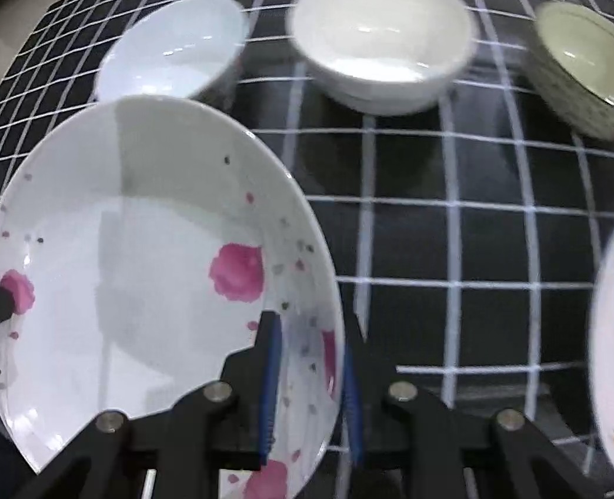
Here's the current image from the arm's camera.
Q1. Say which is nearer to the lens: point (32,93) or point (49,388).
1: point (32,93) 2: point (49,388)
A1. 2

Q2. Distance from camera to point (510,250): does it exceed 40 centimeters?
1: No 2: Yes
A2. 1

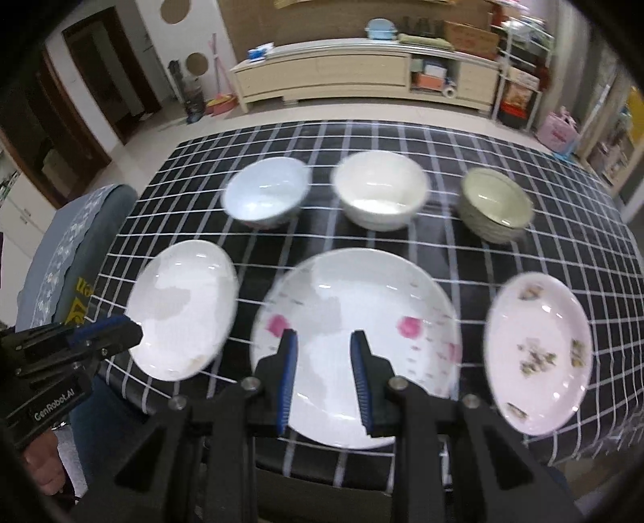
Q3. Say which is nearer to the lens: point (304,228) or point (291,307).
1: point (291,307) 2: point (304,228)
A3. 1

Q4. Distance from camera to point (409,447): does it exceed 2 centimeters?
1: Yes 2: No
A4. 1

